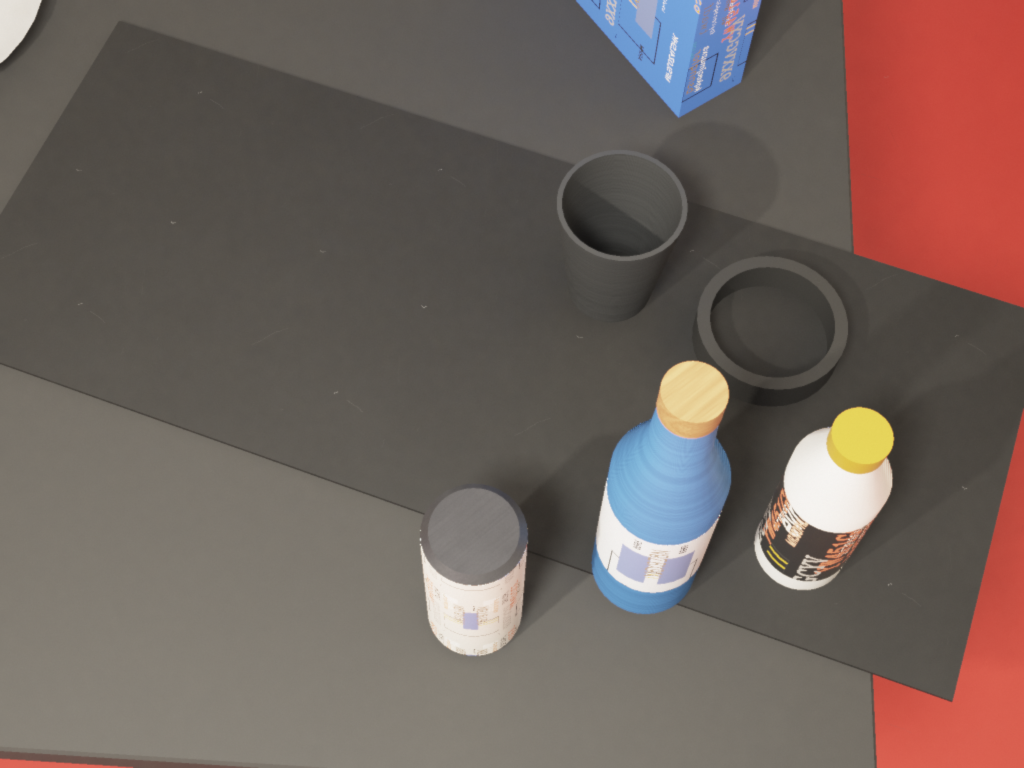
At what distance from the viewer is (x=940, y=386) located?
920 mm

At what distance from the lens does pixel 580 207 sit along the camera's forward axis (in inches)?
35.60

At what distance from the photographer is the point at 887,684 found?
4.815 feet

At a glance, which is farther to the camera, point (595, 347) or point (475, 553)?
point (595, 347)

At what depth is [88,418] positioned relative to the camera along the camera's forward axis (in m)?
0.90

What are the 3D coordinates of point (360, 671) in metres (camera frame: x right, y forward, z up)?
(-0.085, 0.840, -0.161)

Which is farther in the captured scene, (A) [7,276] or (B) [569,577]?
(A) [7,276]

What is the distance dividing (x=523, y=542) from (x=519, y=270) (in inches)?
10.31

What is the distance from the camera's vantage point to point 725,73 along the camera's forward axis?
1.00 meters

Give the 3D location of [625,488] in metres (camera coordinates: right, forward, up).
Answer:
(0.055, 0.729, -0.051)

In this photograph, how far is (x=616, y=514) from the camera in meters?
0.75

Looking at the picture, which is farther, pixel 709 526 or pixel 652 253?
pixel 652 253

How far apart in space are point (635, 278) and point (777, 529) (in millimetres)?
168

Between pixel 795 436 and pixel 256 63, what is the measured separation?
44.1cm

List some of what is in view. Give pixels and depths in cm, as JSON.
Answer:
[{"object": "can", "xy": [474, 567], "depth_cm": 72.7}]

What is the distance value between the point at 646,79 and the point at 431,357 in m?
0.26

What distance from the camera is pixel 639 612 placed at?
2.797 ft

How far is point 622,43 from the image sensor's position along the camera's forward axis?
1021 millimetres
